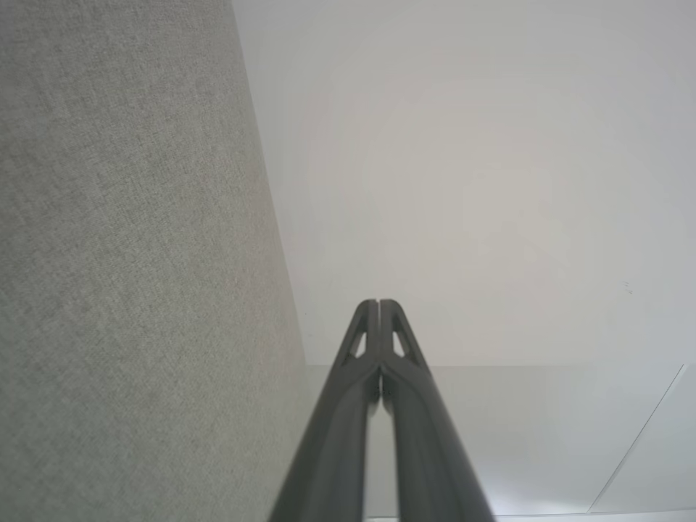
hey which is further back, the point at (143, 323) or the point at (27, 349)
The farther one is the point at (143, 323).
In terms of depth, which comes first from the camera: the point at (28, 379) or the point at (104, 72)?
Should be the point at (28, 379).
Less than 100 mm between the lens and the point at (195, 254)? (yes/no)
No.
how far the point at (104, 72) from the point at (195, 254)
~111 mm
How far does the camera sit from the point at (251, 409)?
About 330 mm from the camera.
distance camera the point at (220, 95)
Depth: 276 mm.
